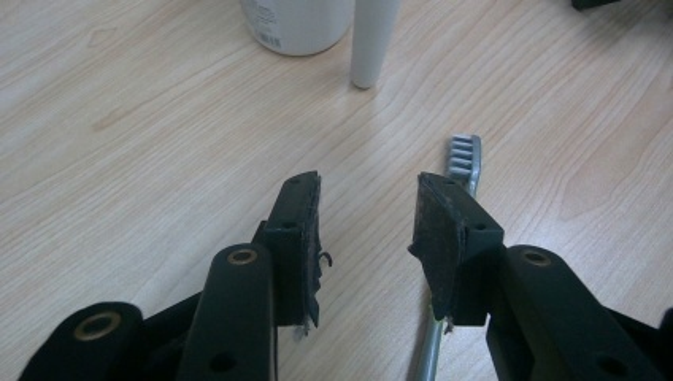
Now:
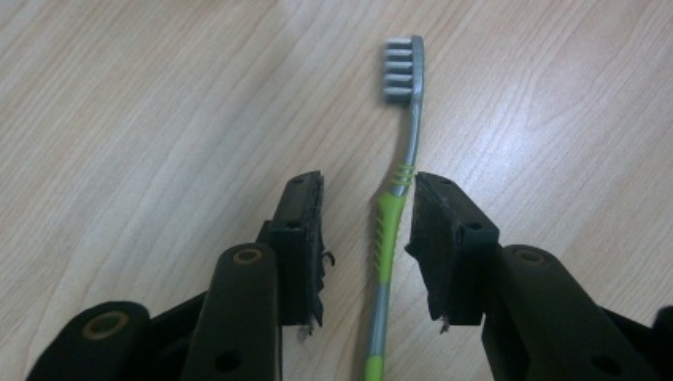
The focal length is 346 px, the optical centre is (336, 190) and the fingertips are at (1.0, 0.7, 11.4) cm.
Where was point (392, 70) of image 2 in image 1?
[457, 155]
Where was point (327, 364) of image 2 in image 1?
out of view
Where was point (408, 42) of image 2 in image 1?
[469, 138]
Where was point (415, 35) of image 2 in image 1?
[474, 135]
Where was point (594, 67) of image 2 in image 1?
[611, 181]
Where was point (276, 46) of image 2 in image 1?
[368, 127]
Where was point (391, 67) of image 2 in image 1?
[456, 153]
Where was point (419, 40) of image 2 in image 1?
[478, 138]
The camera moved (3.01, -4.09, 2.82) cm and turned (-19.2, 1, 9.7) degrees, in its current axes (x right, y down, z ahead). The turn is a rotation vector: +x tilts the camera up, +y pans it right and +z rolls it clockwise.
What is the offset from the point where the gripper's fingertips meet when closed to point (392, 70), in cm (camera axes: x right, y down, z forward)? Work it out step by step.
In image 1: (457, 155)
Lens distortion: small
Corrected for the turn = (457, 155) rotated by (19.2, -1, -9.7) degrees = (444, 7)
Shift in y = 7 - 70 = -63 px
Pixels from centre = 7 - 190 = -183 px
Depth = (focal length × move down - pixels from centre × move ahead) / shift = (346 × (-4.09) - (-183) × 2.82) / (-63) = (-1415.14 - (-516.06)) / (-63) = -899.08 / (-63) = 14.3 cm
Right of the camera = (x - centre x) × depth / focal length = (392 - 336) × 14.3 / 346 = 2.3 cm
Down from the camera = (y - centre y) × depth / focal length = (70 - 190) × 14.3 / 346 = -5.0 cm
Offset = (right, down, depth) - fingertips = (2.3, -5.0, 14.3) - (1.0, 0.7, 11.4) = (1.3, -5.7, 2.9) cm
Would the fingertips close on that exact spot? no
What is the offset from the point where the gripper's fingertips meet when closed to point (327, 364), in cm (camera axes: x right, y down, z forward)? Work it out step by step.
In image 1: out of view, so can't triangulate
Depth ≈ 15.5 cm
Right of the camera = (x - centre x) × depth / focal length = (327 - 336) × 15.5 / 346 = -0.4 cm
Down from the camera = (y - centre y) × depth / focal length = (364 - 190) × 15.5 / 346 = 7.8 cm
Offset = (right, down, depth) - fingertips = (-0.4, 7.8, 15.5) - (1.0, 0.7, 11.4) = (-1.4, 7.1, 4.1) cm
Would the fingertips close on that exact spot? no
